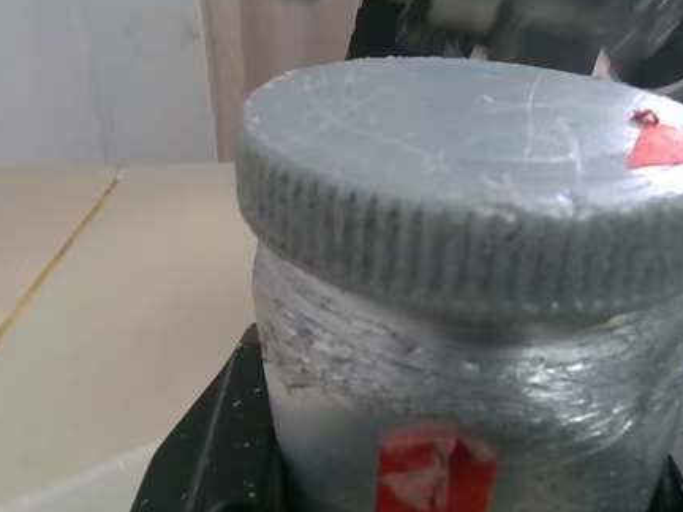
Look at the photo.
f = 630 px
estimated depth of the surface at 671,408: 5.8 centimetres
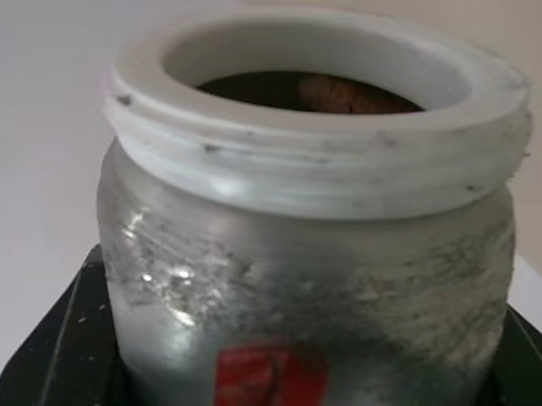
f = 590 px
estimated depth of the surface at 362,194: 5.2 centimetres
